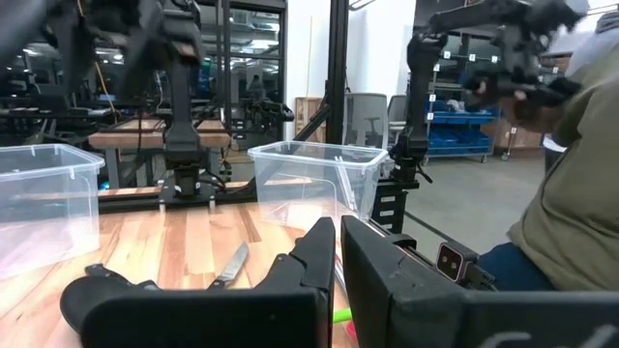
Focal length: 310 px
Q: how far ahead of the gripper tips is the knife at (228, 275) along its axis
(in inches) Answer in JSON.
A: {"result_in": 11.1}
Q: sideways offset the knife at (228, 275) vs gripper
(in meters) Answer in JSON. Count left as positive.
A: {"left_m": 0.132}
